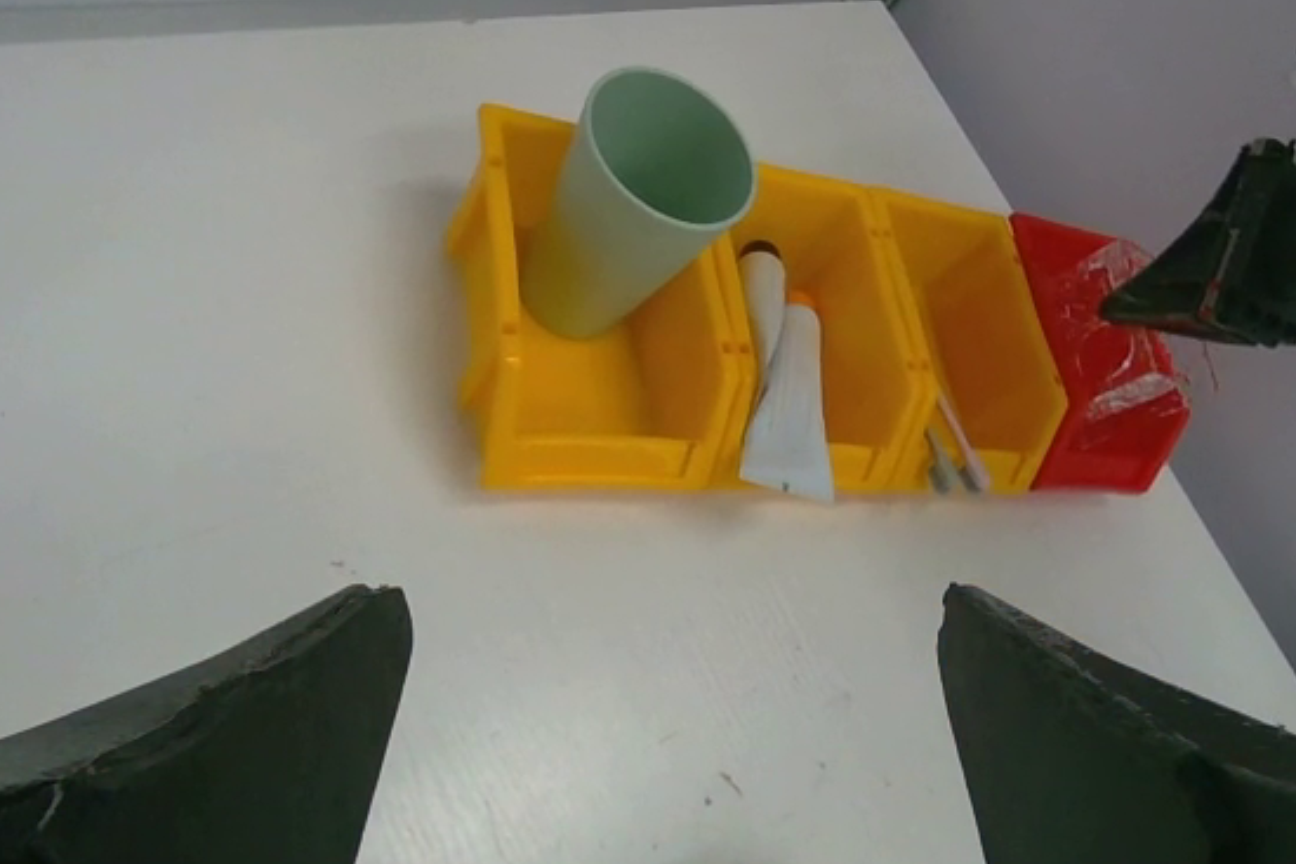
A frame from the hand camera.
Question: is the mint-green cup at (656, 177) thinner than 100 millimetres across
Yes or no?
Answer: Yes.

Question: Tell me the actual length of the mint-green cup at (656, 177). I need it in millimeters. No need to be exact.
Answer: 133 millimetres.

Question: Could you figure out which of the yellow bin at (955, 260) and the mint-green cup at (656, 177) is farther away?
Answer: The yellow bin.

